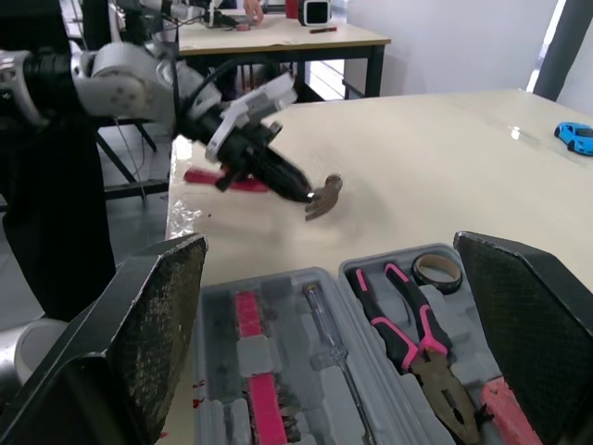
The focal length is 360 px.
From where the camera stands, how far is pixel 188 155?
22.22 inches

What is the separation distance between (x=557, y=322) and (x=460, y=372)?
21.3cm

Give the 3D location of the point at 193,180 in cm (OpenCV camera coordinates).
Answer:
(-13.0, -5.2, 45.5)

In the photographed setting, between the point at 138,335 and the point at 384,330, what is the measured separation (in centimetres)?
23.6

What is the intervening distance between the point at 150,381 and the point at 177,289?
2.0 centimetres

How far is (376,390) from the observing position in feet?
0.763

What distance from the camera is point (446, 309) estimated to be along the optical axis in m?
0.289

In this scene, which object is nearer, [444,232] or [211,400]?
[211,400]

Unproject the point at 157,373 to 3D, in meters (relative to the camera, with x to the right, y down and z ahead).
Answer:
(-0.026, 0.028, 0.068)

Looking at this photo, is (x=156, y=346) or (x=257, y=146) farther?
(x=257, y=146)

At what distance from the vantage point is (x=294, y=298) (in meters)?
0.307

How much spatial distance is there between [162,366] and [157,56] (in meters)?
0.350

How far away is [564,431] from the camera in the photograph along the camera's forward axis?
6.3cm

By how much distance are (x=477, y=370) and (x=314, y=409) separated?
11.6cm

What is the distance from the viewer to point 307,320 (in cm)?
28.9

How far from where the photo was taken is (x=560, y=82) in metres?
0.788

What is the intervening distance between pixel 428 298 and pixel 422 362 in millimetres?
63

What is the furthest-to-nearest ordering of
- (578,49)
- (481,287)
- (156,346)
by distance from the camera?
(578,49) > (481,287) > (156,346)

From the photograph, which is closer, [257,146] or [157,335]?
[157,335]

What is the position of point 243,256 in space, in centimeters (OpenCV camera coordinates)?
(-5.4, 3.4, 36.4)

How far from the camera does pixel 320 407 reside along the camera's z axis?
22.9 cm

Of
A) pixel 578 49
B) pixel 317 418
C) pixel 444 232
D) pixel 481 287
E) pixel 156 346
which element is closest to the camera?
pixel 156 346

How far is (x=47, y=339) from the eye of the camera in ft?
1.180
